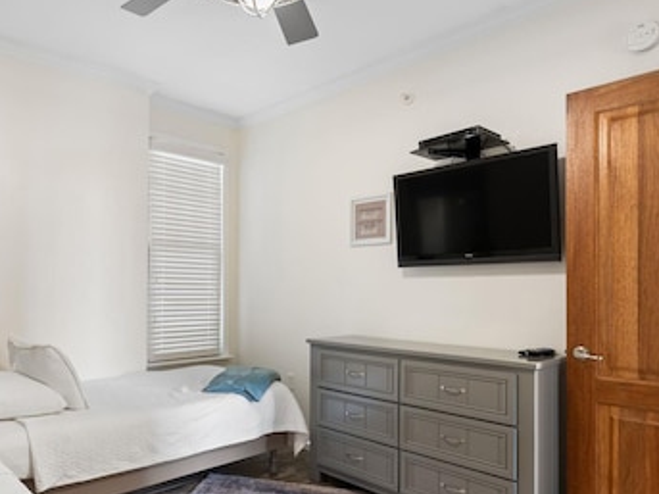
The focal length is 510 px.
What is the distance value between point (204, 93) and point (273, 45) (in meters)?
0.96

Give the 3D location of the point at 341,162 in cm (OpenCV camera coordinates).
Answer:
(5, -62, 397)

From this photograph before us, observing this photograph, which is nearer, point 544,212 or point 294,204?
point 544,212

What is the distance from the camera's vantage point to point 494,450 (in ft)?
8.24

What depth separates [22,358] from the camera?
2572mm

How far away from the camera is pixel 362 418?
2990 millimetres

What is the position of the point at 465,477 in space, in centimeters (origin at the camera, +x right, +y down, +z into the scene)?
(66, 116, 259)

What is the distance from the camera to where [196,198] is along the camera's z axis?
4.38 m

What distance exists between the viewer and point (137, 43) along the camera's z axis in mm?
3223

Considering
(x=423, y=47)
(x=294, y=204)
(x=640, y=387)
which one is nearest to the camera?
(x=640, y=387)

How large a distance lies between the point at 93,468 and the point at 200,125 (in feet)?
10.1

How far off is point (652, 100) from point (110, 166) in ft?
10.5

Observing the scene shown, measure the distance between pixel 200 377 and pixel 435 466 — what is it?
165cm

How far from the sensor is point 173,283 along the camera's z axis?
4.15m

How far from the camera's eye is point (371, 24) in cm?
322

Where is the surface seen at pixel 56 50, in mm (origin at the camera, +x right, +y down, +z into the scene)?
(-1851, -1317, 3280)

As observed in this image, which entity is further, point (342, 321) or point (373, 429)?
point (342, 321)

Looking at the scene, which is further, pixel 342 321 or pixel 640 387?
pixel 342 321

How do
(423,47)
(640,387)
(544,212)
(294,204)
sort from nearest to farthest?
(640,387) → (544,212) → (423,47) → (294,204)

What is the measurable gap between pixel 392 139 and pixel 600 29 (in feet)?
4.06

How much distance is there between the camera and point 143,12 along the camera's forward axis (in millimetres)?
2319

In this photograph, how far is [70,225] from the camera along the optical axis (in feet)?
11.1

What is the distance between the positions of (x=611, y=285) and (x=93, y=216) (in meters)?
3.17
